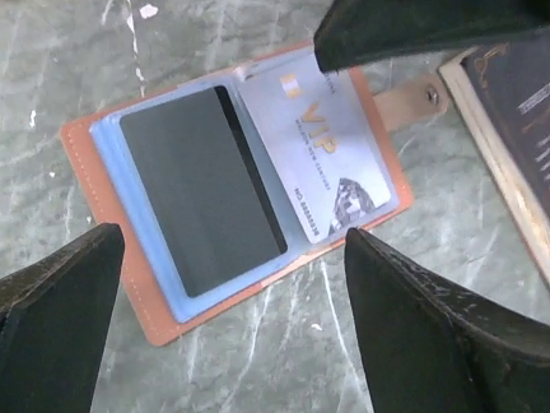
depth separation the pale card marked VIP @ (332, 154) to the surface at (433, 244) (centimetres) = 3.9
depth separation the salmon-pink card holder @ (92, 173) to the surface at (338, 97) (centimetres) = 4.8
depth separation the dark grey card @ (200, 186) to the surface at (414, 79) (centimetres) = 6.8
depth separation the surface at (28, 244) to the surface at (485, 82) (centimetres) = 9.1
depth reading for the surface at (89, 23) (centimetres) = 21.6
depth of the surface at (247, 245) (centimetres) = 23.3
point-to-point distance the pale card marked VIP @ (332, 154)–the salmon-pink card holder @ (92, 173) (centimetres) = 11.7
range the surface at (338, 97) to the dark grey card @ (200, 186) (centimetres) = 8.7
